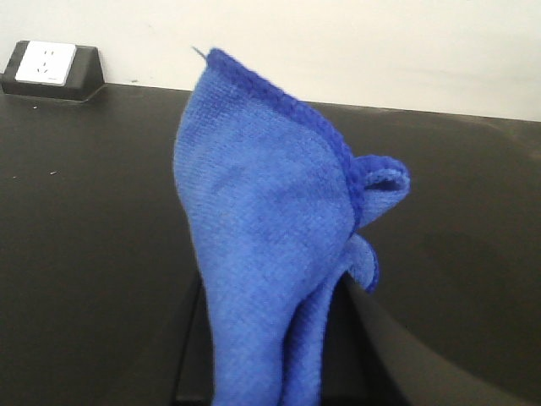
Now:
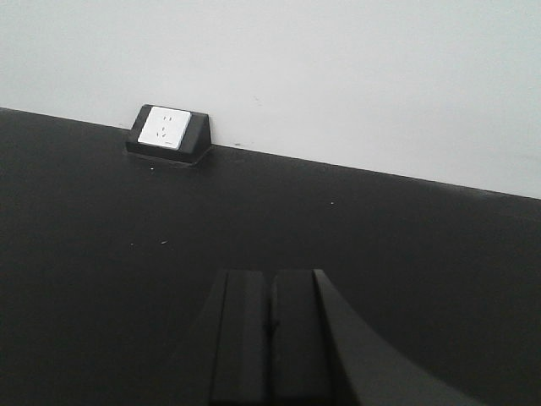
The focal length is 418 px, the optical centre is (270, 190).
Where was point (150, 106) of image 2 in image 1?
[27, 42]
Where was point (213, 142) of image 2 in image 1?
[106, 80]
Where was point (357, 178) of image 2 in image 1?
hidden
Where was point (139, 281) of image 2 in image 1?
[26, 209]
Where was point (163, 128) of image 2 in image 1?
[44, 64]
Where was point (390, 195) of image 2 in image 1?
hidden
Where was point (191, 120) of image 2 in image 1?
[77, 53]
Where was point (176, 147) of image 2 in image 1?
[61, 83]
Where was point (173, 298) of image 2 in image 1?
[68, 221]
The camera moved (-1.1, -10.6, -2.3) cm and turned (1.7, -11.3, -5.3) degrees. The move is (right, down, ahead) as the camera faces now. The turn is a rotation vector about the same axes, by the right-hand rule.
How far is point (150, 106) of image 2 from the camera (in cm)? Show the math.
Match in image 1: (27, 42)
Lens distortion: small
Corrected for the turn = (27, 42) rotated by (-1.7, 11.3, 5.3) degrees = (141, 51)
Shift in y = 51 - 106 = -55 px
Pixels from centre = 51 - 190 = -139 px
Depth = (focal length * move down - pixels from centre * move ahead) / shift = (418 * (-10.6) - (-139) * (-2.3)) / (-55) = (-4430.8 - 319.7) / (-55) = -4750.5 / (-55) = 86.4 cm
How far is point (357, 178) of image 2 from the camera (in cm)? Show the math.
Match in image 1: hidden, so can't triangulate
Depth by eye ~ 78.8 cm
